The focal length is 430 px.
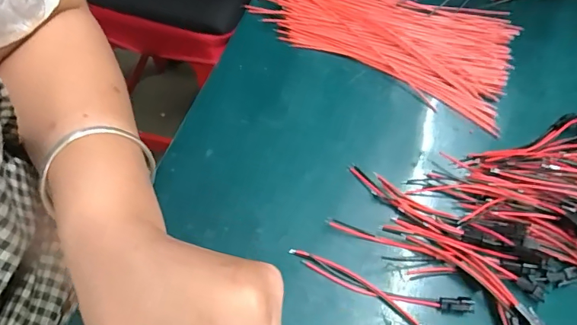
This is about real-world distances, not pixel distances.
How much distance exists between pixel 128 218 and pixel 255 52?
0.641 ft

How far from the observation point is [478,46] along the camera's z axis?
1.180 ft

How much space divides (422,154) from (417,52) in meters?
0.09

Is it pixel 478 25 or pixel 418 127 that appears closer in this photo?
pixel 418 127

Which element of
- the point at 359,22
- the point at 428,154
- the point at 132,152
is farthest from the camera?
the point at 359,22

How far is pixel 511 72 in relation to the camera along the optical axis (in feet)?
1.16

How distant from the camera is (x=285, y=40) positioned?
35.4 cm

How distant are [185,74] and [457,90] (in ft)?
3.11

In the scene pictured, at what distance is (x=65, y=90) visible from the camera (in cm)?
24.5

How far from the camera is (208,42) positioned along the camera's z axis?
2.348ft

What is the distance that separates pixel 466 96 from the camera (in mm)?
341

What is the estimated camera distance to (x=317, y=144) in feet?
1.02

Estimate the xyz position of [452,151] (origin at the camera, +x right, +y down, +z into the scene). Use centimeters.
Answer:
(11.6, -0.8, 31.4)

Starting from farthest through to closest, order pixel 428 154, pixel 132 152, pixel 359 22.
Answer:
pixel 359 22, pixel 428 154, pixel 132 152

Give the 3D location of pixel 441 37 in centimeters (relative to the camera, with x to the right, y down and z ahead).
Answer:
(12.6, -10.3, 36.4)

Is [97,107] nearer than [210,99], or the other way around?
[97,107]

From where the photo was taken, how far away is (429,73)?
1.138 feet

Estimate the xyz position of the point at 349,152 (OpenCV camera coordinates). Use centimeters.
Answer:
(4.3, -0.7, 30.8)

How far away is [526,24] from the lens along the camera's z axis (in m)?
0.38

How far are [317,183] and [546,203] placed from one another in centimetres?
14.4

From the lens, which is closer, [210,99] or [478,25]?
[210,99]

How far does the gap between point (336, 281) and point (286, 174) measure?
7.9 cm

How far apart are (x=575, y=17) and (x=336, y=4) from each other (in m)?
0.21
